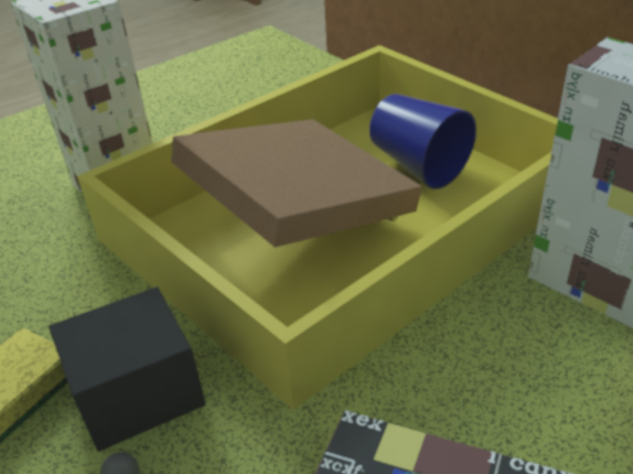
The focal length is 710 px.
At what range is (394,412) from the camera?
0.535 metres

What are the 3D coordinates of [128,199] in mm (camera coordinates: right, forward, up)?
(-184, 716, 36)

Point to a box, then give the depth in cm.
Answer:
(128, 367), 50.0 cm

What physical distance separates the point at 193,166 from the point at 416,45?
0.554 meters

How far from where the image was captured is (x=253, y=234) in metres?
0.714

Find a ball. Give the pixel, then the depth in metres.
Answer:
(119, 472), 0.483 metres

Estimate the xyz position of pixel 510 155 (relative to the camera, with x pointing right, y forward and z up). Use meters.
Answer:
(0.215, 0.777, 0.091)

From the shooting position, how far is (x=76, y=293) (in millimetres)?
664

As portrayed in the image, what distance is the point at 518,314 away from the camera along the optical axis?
609 millimetres

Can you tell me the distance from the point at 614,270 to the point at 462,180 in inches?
9.17

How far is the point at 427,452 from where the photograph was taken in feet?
1.526

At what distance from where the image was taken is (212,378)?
573 mm

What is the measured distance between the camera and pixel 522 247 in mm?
680

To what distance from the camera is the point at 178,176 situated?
2.443 feet

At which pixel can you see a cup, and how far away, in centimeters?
[413,133], 71.9 centimeters
